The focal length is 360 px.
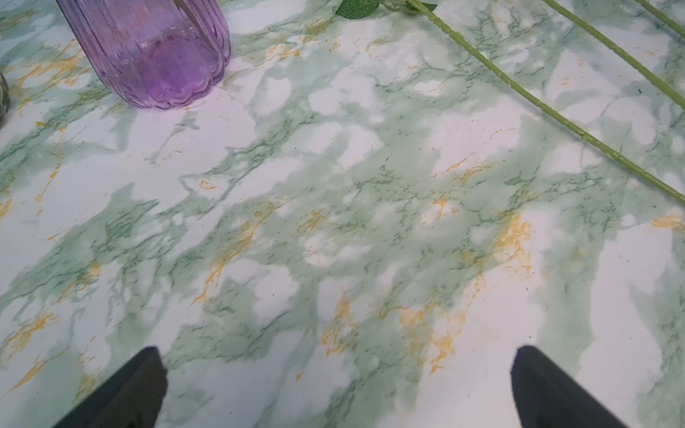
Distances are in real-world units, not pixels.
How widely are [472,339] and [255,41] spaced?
28.2 centimetres

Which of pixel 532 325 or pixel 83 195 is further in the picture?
pixel 83 195

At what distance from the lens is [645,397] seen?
0.209m

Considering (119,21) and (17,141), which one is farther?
(17,141)

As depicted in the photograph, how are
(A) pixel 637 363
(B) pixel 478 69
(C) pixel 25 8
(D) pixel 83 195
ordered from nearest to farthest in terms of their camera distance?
(A) pixel 637 363 → (D) pixel 83 195 → (B) pixel 478 69 → (C) pixel 25 8

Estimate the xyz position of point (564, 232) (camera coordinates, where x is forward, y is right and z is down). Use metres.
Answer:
(0.243, 0.145, 0.009)

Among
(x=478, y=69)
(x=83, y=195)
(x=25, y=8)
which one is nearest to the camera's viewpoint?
(x=83, y=195)

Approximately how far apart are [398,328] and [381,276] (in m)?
0.029

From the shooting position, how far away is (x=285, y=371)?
0.214 metres

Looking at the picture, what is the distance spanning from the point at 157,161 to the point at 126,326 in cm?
10.9

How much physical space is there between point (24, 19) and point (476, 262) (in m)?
0.466

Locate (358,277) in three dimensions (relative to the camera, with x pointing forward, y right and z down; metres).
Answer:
(0.233, 0.010, 0.035)

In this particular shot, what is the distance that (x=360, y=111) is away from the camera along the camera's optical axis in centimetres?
28.1

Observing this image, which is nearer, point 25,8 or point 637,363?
point 637,363

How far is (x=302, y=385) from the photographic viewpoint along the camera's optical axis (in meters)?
0.211

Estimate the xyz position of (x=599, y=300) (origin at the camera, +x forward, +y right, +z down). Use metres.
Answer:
(0.227, 0.152, 0.047)

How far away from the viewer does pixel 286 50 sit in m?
0.309

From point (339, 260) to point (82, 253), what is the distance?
17.2 cm

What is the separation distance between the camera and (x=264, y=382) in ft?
0.694

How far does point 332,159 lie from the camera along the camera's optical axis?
0.265m

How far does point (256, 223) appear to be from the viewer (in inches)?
9.71

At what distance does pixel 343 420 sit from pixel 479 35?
0.990ft

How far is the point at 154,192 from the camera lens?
0.255m
